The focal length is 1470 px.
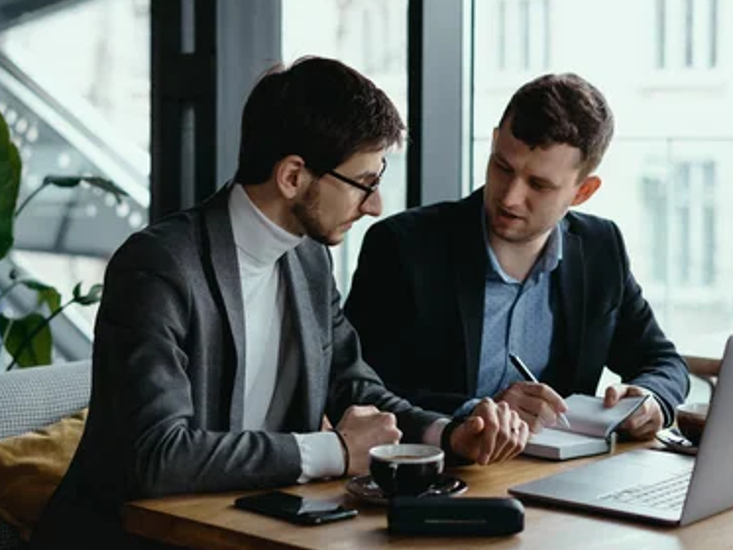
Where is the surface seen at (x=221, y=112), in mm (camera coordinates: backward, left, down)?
(-3454, 344, -383)

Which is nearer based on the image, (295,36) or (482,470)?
(482,470)

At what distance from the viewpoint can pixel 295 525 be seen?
5.67 feet

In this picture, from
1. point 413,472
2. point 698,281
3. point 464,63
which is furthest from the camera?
point 698,281

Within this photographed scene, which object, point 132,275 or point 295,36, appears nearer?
point 132,275

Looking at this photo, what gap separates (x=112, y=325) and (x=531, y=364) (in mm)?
918

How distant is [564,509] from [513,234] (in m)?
0.79

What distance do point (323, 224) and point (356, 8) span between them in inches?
67.3

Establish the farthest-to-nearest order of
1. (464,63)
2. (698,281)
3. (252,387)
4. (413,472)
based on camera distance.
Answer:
(698,281) → (464,63) → (252,387) → (413,472)

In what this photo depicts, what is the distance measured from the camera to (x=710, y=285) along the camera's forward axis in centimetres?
465

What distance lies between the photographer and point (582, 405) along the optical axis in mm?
2276

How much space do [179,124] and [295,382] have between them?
1499mm

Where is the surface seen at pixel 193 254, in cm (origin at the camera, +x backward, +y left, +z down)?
(-205, 24, -3)

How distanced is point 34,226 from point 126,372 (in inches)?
145

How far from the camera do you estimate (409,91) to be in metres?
3.30

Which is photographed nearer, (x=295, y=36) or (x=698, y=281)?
(x=295, y=36)

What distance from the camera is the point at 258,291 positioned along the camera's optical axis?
7.14 ft

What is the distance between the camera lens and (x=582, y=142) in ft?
8.24

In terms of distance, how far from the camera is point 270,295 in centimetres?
220

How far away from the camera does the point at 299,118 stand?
209 cm

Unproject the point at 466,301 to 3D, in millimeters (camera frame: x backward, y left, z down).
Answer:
(-2565, -174, 46)

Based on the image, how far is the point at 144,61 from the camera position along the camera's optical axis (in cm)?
488

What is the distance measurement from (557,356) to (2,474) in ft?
3.23
